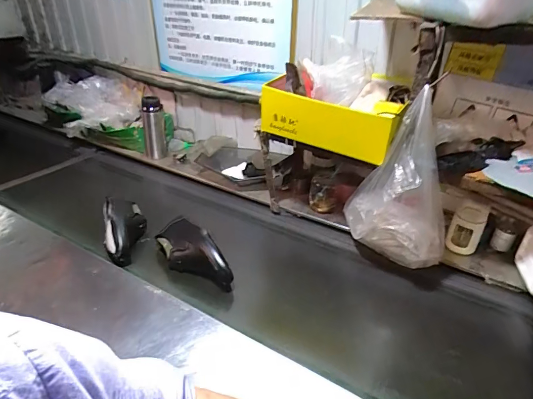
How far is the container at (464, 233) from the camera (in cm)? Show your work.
Endpoints: (475, 206), (457, 254)
Physical size ≈ 13.5 cm
Size in pixels = √((475 − 457)² + (254 − 206)²) = 51 px
Focal length ≈ 370 px
Distance = focal length × physical size ÷ size in pixels = 370 × 13.5 ÷ 51 = 97.9 cm
